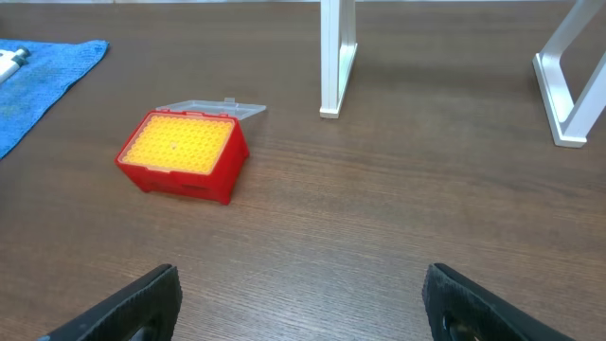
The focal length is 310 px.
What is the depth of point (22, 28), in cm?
70.6
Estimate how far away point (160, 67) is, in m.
0.550
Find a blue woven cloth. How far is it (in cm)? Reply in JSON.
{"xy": [62, 62], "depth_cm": 59.8}
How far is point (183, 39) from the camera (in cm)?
60.1
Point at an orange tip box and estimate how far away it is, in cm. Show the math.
Location: (182, 156)
Edges: (125, 143), (243, 162)
Size in the image = sqrt((243 - 125)^2 + (162 - 143)^2) = 120 px
Real size ≈ 13.5 cm
Distance = focal length * real size / size in the image = 310 * 13.5 / 120 = 34.9 cm
